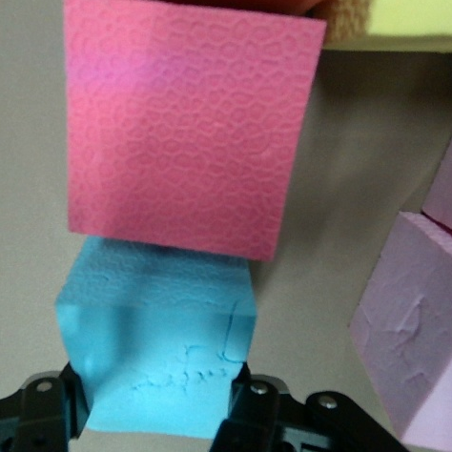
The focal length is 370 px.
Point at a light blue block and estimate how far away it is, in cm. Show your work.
Location: (155, 350)
Edge pixels: (59, 328), (247, 355)
Apparent size = sqrt((247 - 59)**2 + (355 - 328)**2) = 190 px
True size ~ 5.9 cm
Distance from the camera = focal length * true size / apparent size = 370 * 5.9 / 190 = 11.5 cm
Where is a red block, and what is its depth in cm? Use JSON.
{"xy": [187, 128], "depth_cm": 8.9}
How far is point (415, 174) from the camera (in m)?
0.146
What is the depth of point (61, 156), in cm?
15.7
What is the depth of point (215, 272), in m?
0.122
